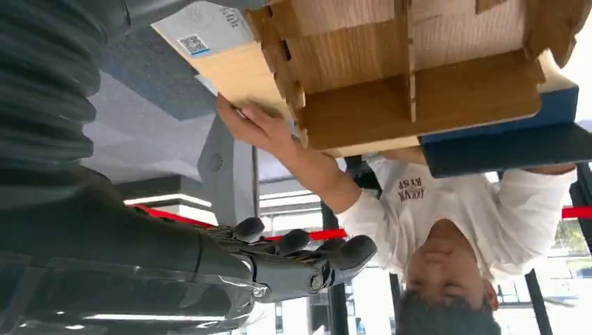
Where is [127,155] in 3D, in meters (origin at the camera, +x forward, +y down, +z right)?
(2.535, -0.116, -1.426)

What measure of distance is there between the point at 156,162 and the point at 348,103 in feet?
9.085

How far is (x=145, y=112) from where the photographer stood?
1901 millimetres

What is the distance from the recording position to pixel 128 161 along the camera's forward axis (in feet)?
8.698

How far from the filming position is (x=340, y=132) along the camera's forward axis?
28.4 centimetres

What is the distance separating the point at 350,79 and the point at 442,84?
81mm

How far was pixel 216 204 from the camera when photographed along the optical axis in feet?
4.492

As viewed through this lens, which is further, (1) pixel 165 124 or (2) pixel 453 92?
(1) pixel 165 124

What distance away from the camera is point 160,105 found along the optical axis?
183.6 cm

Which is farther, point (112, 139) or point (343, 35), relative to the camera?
point (112, 139)

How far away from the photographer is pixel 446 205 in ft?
2.427

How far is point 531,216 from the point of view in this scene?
647 mm

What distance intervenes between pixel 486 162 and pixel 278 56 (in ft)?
1.293

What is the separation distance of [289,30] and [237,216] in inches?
46.35

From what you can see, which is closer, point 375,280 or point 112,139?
point 112,139

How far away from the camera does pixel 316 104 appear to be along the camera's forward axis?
0.981 ft

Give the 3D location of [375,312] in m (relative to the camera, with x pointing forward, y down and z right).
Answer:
(3.460, 1.644, 0.907)

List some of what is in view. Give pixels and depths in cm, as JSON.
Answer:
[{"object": "square code", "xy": [192, 45], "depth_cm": 29.5}]
